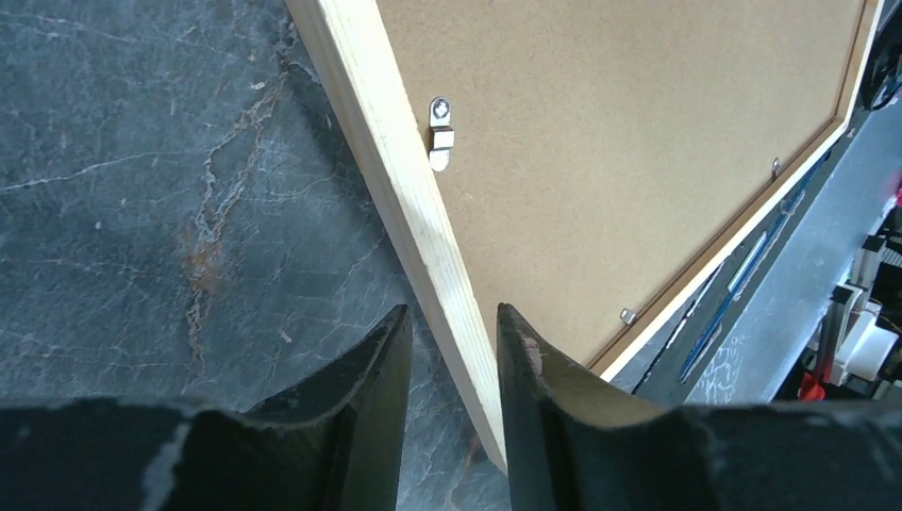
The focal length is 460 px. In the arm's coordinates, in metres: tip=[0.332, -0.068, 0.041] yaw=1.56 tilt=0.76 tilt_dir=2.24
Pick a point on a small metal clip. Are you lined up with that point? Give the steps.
Small metal clip: at (439, 106)
Spot straight below the gripper: (417, 289)
Error right in the picture: about 0.012 m
Error up in the picture: about 0.062 m
Picture right, in the arm's axes = (cos(yaw), sin(yaw)) = (cos(1.56), sin(1.56)) = (0.011, 1.000)
Picture up, in the arm's axes = (-sin(yaw), cos(yaw)) = (-1.000, 0.011)
Move = error right * picture right + error up * picture up = 0.012 * (0.011, 1.000) + 0.062 * (-1.000, 0.011) = (-0.062, 0.013) m
New position = tip + move = (0.332, -0.068) + (-0.062, 0.013) = (0.270, -0.055) m
Length of the move = sqrt((-0.062)^2 + 0.013^2) = 0.063 m
Lined up (within 0.02 m)? 0.063 >= 0.02, so no
